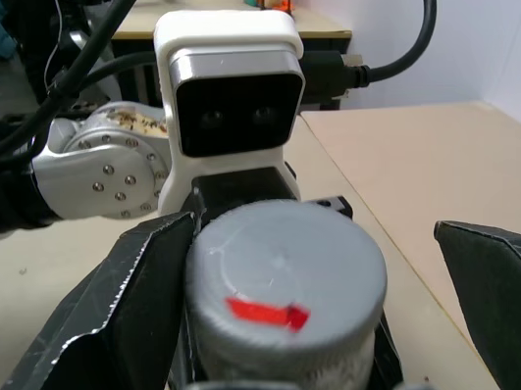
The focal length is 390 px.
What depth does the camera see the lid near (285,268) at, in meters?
I'd estimate 0.084 m.
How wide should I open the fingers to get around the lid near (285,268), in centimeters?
I'd put it at 4.3 cm.
